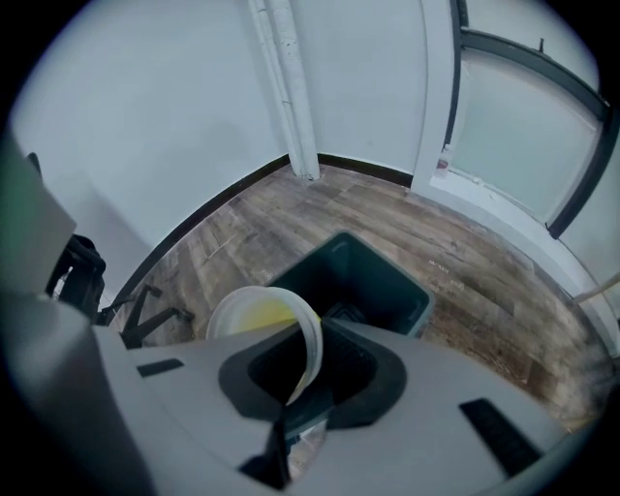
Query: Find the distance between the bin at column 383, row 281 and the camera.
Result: 222 mm.
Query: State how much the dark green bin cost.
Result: Can't tell from the photo.
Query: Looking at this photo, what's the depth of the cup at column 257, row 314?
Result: About 113 mm from the camera.
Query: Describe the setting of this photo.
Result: It's an indoor space with pale walls, a wood-look floor and a window.
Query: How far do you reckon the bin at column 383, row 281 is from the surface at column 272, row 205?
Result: I'd say 765 mm.
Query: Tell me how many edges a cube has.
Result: A cube has 12 edges.
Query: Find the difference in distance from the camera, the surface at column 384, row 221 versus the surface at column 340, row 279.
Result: The surface at column 384, row 221 is 287 mm farther back.
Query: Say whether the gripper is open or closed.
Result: Can't tell for certain.
